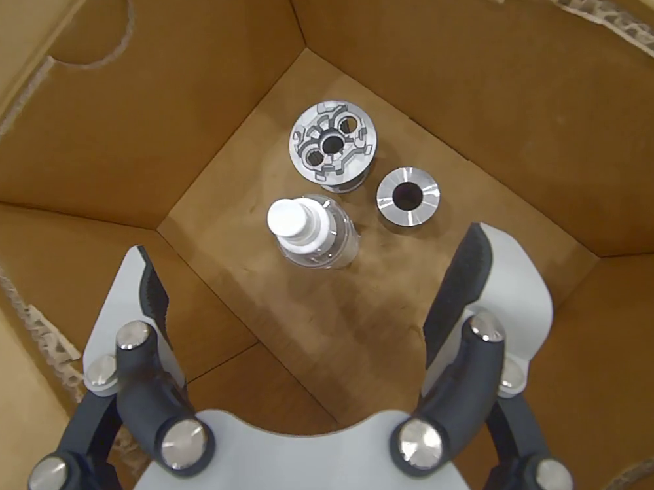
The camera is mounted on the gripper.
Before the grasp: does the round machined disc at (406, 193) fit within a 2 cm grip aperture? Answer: no
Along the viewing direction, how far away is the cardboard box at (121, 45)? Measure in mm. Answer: 168 mm
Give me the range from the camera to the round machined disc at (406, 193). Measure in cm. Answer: 21.9 cm
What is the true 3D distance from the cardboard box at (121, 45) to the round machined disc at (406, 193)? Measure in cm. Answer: 19.4 cm
